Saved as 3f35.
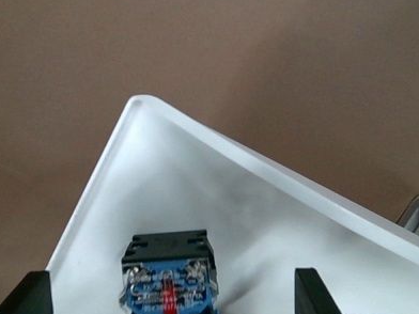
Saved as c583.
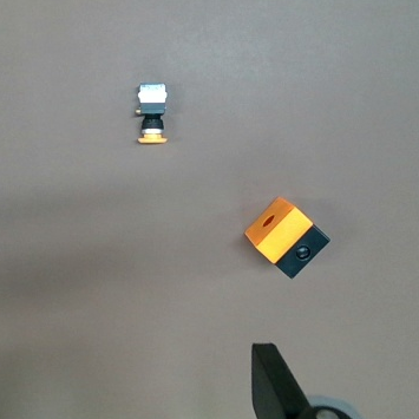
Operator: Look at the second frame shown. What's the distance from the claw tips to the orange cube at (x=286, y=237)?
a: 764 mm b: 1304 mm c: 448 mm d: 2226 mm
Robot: c: 448 mm
